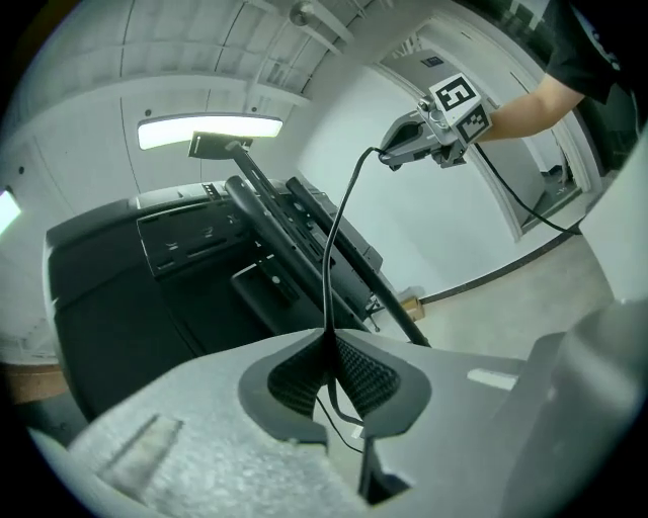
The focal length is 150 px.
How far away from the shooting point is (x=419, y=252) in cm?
140.4

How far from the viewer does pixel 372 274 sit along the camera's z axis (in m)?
0.456

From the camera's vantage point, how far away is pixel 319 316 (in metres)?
0.347

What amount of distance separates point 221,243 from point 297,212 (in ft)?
0.802

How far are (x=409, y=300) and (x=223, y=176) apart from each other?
274.4cm

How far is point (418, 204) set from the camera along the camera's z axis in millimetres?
1212

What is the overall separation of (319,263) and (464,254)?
4.974 ft

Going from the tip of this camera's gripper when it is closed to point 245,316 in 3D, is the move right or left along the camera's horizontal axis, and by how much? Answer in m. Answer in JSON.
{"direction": "left", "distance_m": 0.164}

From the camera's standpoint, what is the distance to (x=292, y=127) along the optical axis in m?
1.485

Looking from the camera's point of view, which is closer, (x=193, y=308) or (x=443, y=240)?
(x=193, y=308)

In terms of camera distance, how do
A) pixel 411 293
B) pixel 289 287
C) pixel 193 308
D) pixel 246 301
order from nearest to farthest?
pixel 193 308 < pixel 246 301 < pixel 289 287 < pixel 411 293

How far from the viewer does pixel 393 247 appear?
1.548 metres

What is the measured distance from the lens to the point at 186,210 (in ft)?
0.742

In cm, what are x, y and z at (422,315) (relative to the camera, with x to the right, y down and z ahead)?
(107.2, 64.9, 146.8)

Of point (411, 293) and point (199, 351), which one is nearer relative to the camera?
point (199, 351)

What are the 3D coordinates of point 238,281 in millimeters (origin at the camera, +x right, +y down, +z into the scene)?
(-177, 51, 284)

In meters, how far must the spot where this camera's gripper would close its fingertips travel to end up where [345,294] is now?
0.342

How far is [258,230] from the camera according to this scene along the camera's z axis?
288mm

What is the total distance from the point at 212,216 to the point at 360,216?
4.974 feet

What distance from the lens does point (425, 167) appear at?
1030 mm

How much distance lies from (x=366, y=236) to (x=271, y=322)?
1546 mm

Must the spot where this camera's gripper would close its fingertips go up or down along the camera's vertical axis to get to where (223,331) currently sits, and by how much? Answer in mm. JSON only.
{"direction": "down", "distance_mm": 81}

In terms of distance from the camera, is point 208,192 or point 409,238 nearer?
point 208,192

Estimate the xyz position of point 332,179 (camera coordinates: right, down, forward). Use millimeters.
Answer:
(75, -849, 1573)

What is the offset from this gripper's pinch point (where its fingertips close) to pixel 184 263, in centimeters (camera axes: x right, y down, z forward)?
(-22.7, -4.3, 7.9)

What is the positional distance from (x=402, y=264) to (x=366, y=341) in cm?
169.9

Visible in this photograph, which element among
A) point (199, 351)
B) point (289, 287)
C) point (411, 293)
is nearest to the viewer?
point (199, 351)
